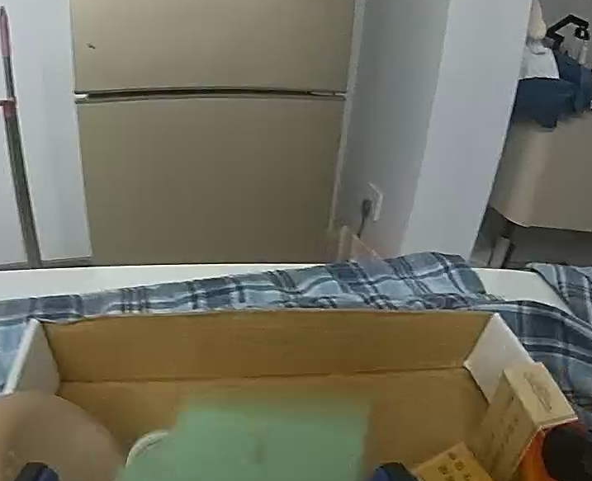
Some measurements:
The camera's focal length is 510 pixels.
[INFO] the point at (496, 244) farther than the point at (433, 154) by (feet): 2
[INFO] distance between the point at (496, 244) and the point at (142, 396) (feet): 6
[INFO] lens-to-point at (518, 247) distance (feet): 7
